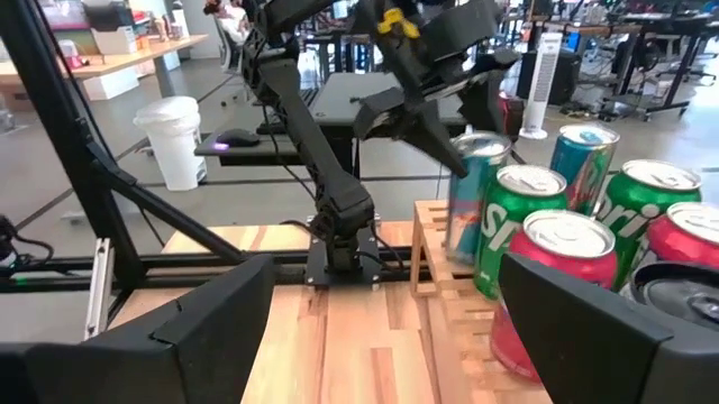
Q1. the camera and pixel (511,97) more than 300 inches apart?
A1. no

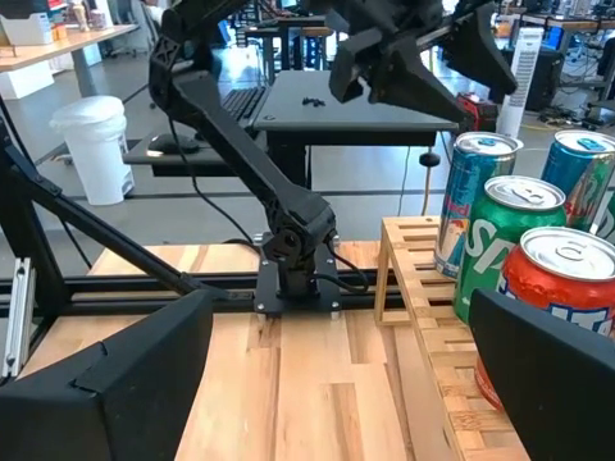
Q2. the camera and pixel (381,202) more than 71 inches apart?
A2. yes

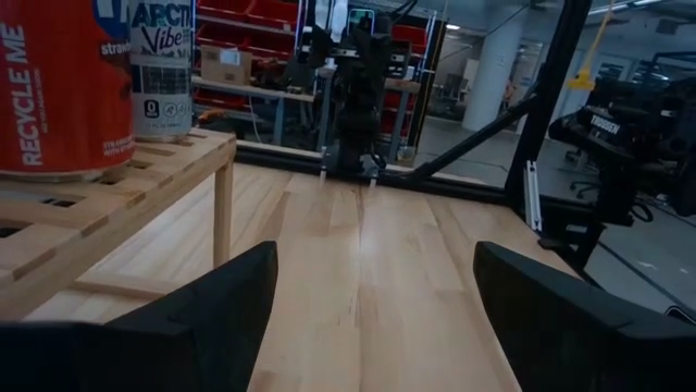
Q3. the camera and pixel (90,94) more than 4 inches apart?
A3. yes

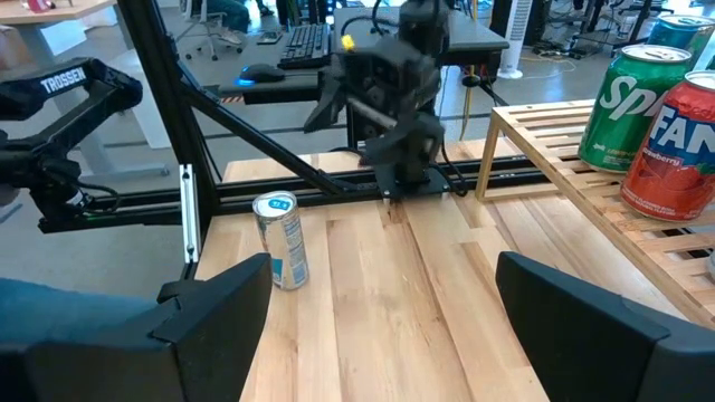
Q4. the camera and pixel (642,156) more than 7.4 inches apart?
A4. yes

